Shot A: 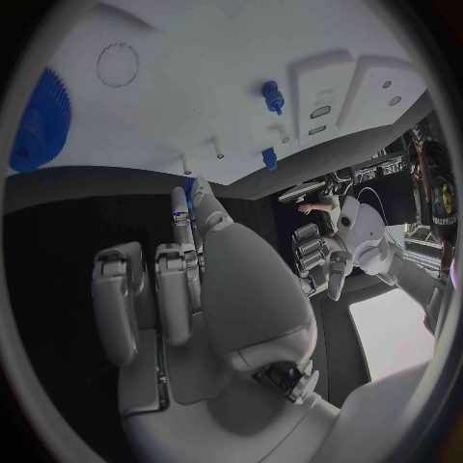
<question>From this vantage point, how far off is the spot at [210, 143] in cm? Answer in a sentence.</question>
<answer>It's about 13 cm away.</answer>
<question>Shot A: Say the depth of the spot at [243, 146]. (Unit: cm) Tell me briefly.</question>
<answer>About 15 cm.</answer>
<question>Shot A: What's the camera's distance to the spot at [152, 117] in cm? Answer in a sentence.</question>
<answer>It's about 7 cm away.</answer>
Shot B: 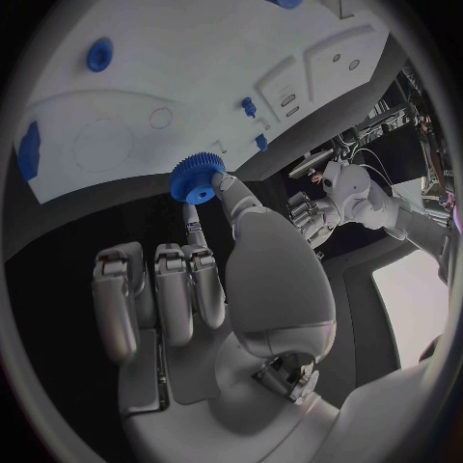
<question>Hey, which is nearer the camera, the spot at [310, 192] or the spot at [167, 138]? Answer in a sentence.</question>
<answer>That's the spot at [167, 138].</answer>
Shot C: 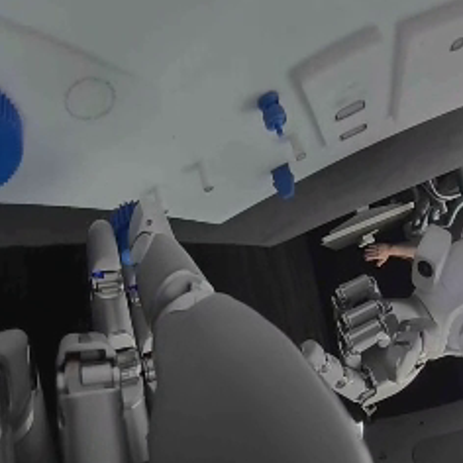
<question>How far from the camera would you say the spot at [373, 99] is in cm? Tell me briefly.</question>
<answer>Somewhere near 18 cm.</answer>
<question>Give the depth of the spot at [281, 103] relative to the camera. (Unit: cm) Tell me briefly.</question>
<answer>17 cm.</answer>
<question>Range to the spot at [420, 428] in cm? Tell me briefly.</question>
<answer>Looks like 221 cm.</answer>
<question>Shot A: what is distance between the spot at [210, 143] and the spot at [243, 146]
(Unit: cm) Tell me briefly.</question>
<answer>Roughly 5 cm in a straight line.</answer>
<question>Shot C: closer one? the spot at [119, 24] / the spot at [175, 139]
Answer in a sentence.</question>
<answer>The closer one is the spot at [119, 24].</answer>
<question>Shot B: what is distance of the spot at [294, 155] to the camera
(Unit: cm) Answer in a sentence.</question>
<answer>That's 49 cm.</answer>
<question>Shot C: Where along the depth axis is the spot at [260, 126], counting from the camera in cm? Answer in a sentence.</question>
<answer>Its depth is about 18 cm.</answer>
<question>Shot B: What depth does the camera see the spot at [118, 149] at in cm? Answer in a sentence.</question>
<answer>I'd say 9 cm.</answer>
